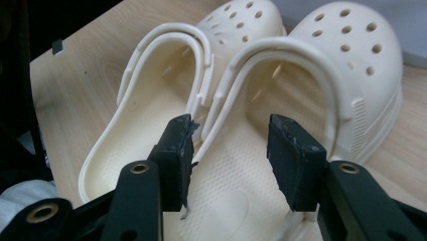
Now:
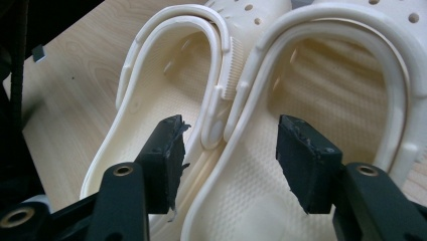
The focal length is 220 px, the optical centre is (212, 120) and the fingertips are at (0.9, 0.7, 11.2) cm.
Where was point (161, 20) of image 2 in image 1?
[159, 34]
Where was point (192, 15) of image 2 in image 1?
[184, 33]
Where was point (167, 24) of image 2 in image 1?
[163, 38]
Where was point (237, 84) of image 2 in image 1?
[214, 94]
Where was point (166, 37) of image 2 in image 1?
[163, 48]
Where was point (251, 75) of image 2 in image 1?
[225, 88]
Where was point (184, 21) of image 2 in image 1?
[177, 37]
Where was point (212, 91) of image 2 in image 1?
[194, 99]
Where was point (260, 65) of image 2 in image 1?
[233, 80]
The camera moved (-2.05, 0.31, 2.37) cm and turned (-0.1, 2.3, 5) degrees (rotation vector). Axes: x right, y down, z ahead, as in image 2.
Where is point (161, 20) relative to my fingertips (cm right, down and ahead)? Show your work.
Same point in image 1: (159, 34)
Lens distortion: small
Without the rotation = (159, 34) rotated by (0.1, -2.3, -5) degrees = (142, 38)
Disparity in x = 142 - 161 = -19 px
Pixels from centre = 142 - 212 = -70 px
Depth = (focal length * move right - pixels from centre * move ahead) / disparity = (220 * (-2.05) - (-70) * 2.37) / (-19) = (-451 - (-165.9)) / (-19) = -285.1 / (-19) = 15.0 cm
Right of the camera = (x - centre x) * depth / focal length = (161 - 212) * 15.0 / 220 = -3.5 cm
Down from the camera = (y - centre y) * depth / focal length = (20 - 120) * 15.0 / 220 = -6.8 cm
Offset = (right, down, depth) - fingertips = (-3.5, -6.8, 15.0) - (0.9, 0.7, 11.2) = (-4.4, -7.5, 3.8) cm
Between the fingers? no
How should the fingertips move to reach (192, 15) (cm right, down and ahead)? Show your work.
Same point in image 1: (184, 33)
Lens distortion: small
Without the rotation = (184, 33) rotated by (0.1, -2.3, -5) degrees = (167, 35)
Disparity in x = 167 - 192 = -25 px
Pixels from centre = 167 - 212 = -45 px
Depth = (focal length * move right - pixels from centre * move ahead) / disparity = (220 * (-2.05) - (-45) * 2.37) / (-25) = (-451 - (-106.65)) / (-25) = -344.35 / (-25) = 13.8 cm
Right of the camera = (x - centre x) * depth / focal length = (192 - 212) * 13.8 / 220 = -1.3 cm
Down from the camera = (y - centre y) * depth / focal length = (15 - 120) * 13.8 / 220 = -6.6 cm
Offset = (right, down, depth) - fingertips = (-1.3, -6.6, 13.8) - (0.9, 0.7, 11.2) = (-2.2, -7.3, 2.6) cm
Between the fingers? no
